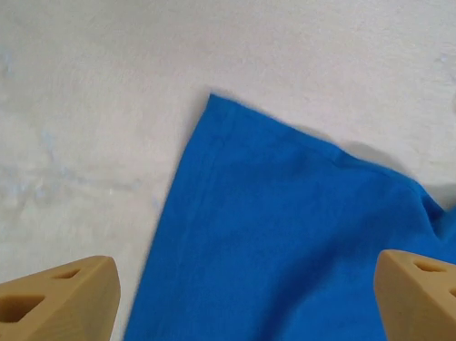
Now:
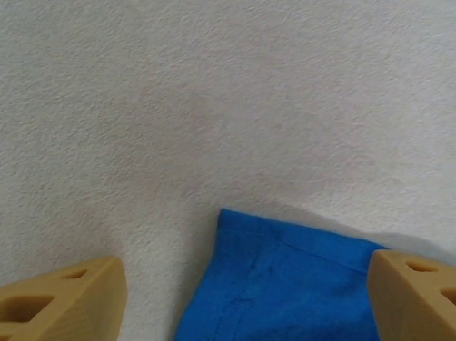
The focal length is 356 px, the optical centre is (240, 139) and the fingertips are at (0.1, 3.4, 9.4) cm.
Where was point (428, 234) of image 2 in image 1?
[324, 130]
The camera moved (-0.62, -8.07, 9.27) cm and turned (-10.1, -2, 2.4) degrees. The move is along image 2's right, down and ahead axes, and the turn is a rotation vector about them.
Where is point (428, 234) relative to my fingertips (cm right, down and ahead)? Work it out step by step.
Match in image 1: (324, 130)
Lens distortion: small
Corrected for the turn = (324, 130) rotated by (10.1, 2, -2.4) degrees = (337, 62)
Shift in y = 62 - 234 = -172 px
Pixels from centre = 62 - 139 = -77 px
Depth = (focal length · move down - pixels from centre · move ahead) / shift = (356 · (-8.07) - (-77) · 9.27) / (-172) = (-2872.92 - (-713.79)) / (-172) = -2159.13 / (-172) = 12.6 cm
Right of the camera = (x - centre x) · depth / focal length = (428 - 240) · 12.6 / 356 = 6.7 cm
Down from the camera = (y - centre y) · depth / focal length = (234 - 139) · 12.6 / 356 = 3.4 cm
Offset = (right, down, depth) - fingertips = (6.7, 3.4, 12.6) - (0.1, 3.4, 9.4) = (6.6, 0.0, 3.2) cm
Between the fingers? no
